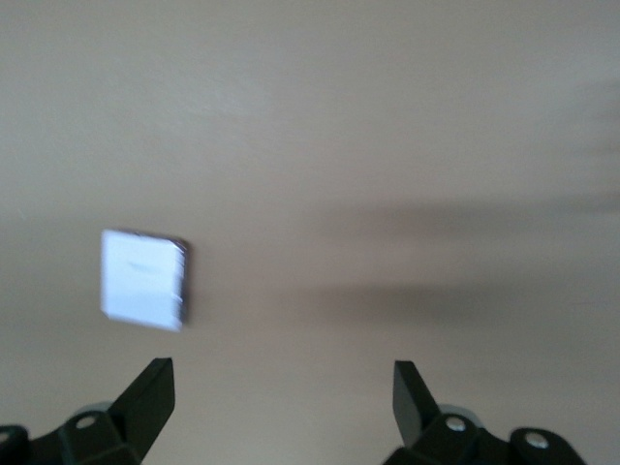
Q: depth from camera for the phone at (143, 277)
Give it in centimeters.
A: about 34.8 centimeters
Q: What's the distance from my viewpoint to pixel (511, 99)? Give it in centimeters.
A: about 29.6 centimeters
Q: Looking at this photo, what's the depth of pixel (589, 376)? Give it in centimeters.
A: about 33.4 centimeters
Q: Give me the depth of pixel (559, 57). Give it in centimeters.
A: about 28.7 centimeters
